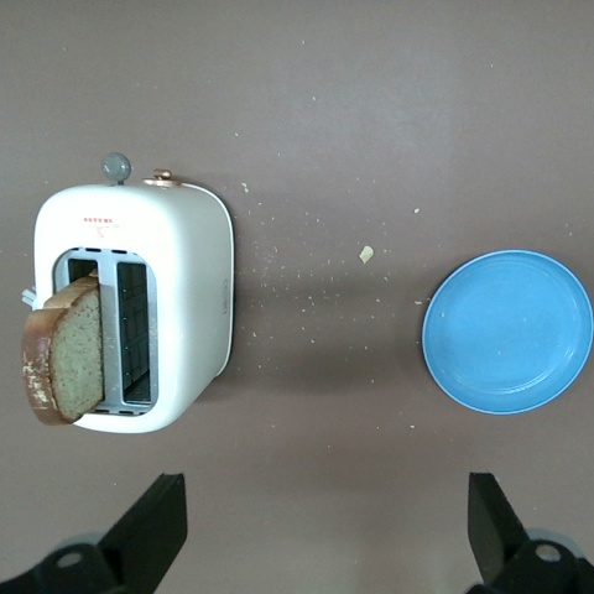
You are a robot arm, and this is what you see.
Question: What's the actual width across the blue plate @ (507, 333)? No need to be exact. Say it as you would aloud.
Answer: eight inches

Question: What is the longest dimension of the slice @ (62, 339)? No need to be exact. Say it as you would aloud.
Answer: four inches

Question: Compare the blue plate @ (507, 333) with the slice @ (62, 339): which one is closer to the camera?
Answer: the slice

